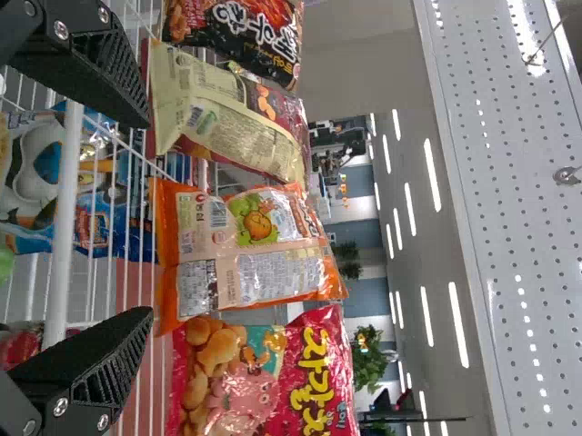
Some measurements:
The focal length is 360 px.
Input: Am I right that the Gamjakkang seen at (246, 250) is closer to the camera than the point at (458, 80), or not? True or false?
Output: true
Input: Am I right that the point at (93, 245) is closer to the camera than the point at (75, 86), or not? True or false?
Output: false
Input: Am I right that the point at (451, 54) is closer to the camera than the point at (135, 347), or not? True or false?
Output: false
Input: Am I right that the point at (368, 382) is closer to the camera than the point at (378, 103), or not? True or false?
Output: false
Input: Next, the distance between the point at (451, 54) and the Gamjakkang seen at (246, 250). In inches, please.
Output: 16.0
